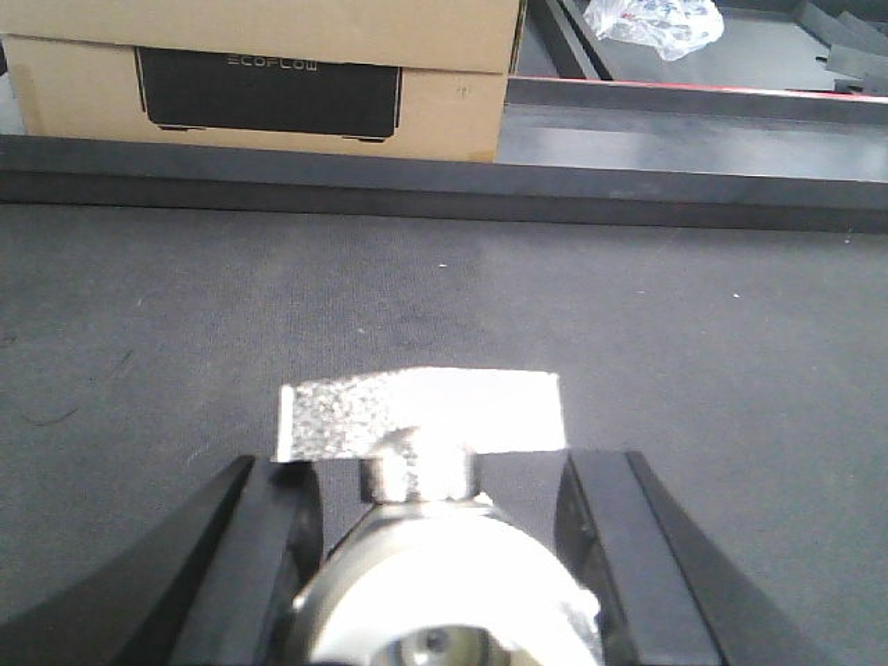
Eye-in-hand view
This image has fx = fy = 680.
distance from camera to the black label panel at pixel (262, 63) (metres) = 0.658
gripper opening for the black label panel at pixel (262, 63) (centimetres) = 7.4
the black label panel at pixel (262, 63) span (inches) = 9.8
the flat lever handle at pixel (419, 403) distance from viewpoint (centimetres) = 10.5
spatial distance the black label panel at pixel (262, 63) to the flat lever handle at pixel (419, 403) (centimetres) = 62.5
